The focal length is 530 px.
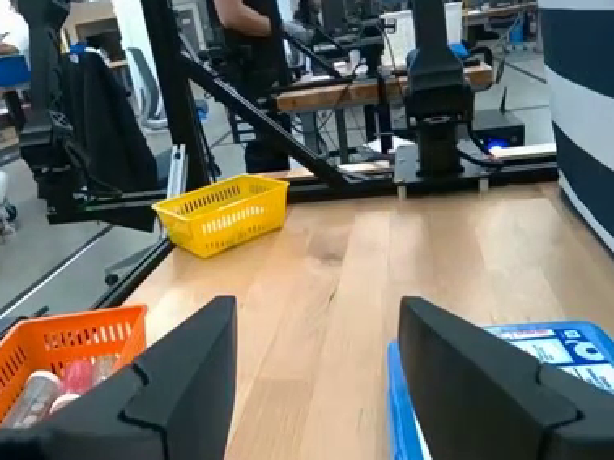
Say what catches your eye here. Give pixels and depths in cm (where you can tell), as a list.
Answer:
- orange tray (51,366): 41.9 cm
- box (564,362)
- yellow tray (224,211): 63.5 cm

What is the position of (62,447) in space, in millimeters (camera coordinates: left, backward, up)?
(16, -34, -15)

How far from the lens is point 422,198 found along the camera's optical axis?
73.2cm

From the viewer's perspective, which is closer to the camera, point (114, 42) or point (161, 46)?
point (161, 46)

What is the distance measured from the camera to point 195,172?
802mm

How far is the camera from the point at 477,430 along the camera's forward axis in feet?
0.250

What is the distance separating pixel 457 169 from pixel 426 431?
686mm

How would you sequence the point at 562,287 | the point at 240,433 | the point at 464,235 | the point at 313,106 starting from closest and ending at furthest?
the point at 240,433 → the point at 562,287 → the point at 464,235 → the point at 313,106

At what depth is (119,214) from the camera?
860 millimetres

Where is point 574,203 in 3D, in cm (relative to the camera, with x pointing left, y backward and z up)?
(-30.1, -61.0, 3.0)

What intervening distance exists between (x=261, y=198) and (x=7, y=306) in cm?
258.2

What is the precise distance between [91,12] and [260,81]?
359.1cm

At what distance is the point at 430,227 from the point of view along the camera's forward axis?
0.631 m

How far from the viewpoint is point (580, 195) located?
56.8cm

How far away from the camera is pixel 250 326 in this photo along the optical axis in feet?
1.559

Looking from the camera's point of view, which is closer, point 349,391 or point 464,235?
point 349,391

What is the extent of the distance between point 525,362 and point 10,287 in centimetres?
337.3

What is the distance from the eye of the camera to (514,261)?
523 millimetres
